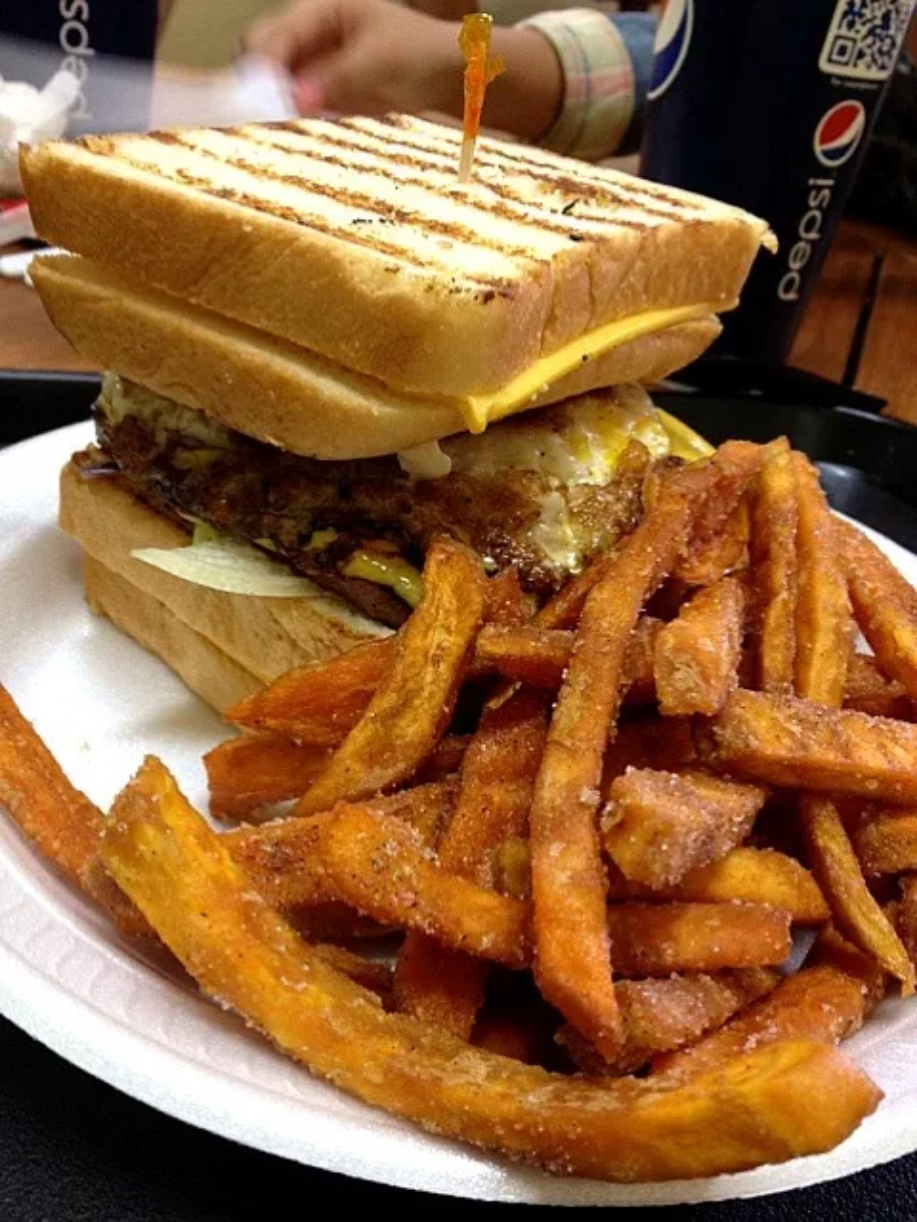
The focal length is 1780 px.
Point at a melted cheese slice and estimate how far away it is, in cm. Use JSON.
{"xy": [572, 361], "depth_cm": 31.9}
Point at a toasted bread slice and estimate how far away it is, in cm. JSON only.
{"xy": [390, 243], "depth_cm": 30.7}
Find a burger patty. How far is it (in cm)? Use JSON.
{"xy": [363, 505], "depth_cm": 32.1}
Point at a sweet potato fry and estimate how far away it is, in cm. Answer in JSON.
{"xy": [442, 1060], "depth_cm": 24.1}
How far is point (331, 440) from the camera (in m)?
0.311
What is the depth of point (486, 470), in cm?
32.1
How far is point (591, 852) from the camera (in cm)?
24.7
